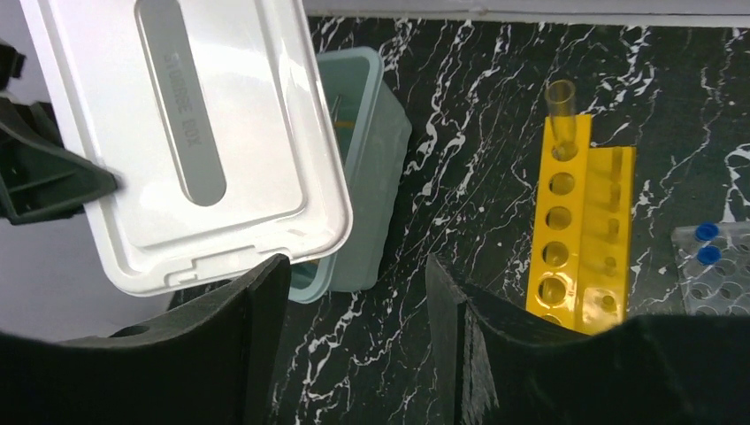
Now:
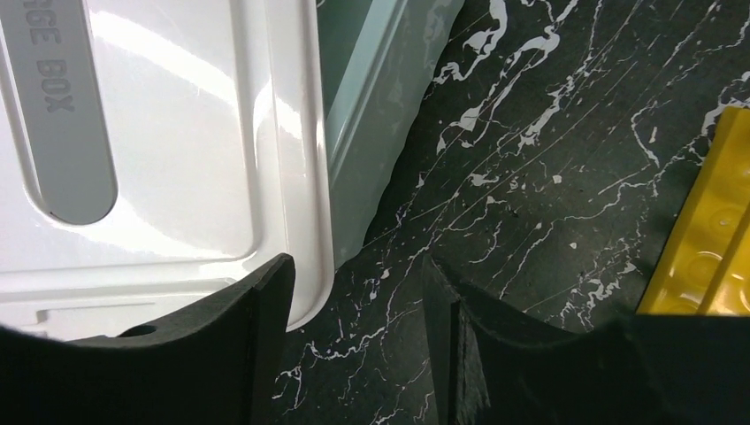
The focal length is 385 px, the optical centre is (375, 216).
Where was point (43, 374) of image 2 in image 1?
on the gripper
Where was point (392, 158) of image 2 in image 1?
[385, 218]
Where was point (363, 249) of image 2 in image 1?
[377, 281]
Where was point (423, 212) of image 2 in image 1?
[411, 249]
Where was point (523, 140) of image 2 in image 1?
[458, 193]
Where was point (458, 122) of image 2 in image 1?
[421, 192]
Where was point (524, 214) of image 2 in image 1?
[468, 234]
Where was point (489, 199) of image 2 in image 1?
[447, 230]
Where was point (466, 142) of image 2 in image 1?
[428, 201]
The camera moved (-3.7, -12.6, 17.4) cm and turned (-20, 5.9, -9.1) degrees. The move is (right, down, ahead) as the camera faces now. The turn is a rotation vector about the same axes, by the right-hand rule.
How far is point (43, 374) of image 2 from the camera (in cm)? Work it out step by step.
In image 1: it moves with the camera, so can't triangulate
Estimated depth ≈ 4.0 cm
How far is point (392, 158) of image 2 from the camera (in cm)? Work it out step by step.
In image 1: (385, 218)
Lens distortion: small
With the camera's turn undone = (385, 218) rotated by (20, -5.9, 9.1) degrees = (355, 77)
Disparity in y = 77 - 158 = -81 px
Pixels from centre = 77 - 216 = -139 px
Depth = (focal length * move down - pixels from centre * move ahead) / disparity = (385 * (-12.6) - (-139) * 17.4) / (-81) = (-4851 - (-2418.6)) / (-81) = -2432.4 / (-81) = 30.0 cm
